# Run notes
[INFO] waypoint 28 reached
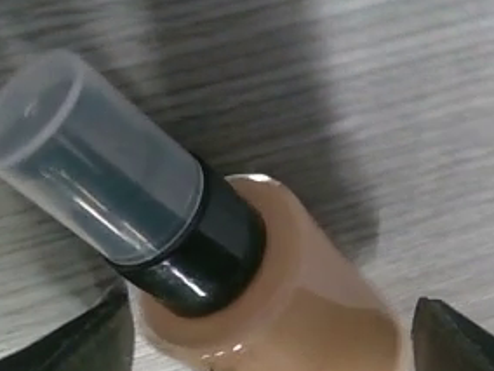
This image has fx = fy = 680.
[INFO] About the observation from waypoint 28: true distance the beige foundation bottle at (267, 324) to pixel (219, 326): 0.3 in
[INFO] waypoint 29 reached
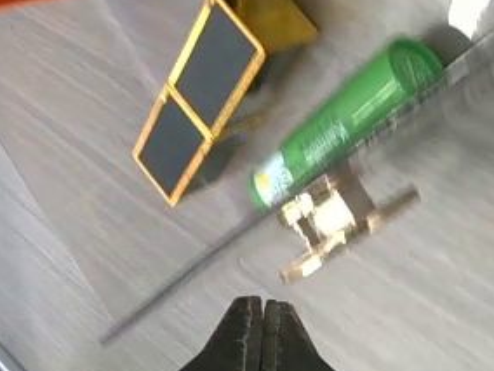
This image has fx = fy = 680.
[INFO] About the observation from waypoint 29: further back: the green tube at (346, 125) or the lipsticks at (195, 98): the lipsticks
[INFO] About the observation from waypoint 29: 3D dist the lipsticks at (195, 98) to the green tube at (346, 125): 2.0 in
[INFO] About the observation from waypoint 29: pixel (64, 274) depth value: 15.0 in
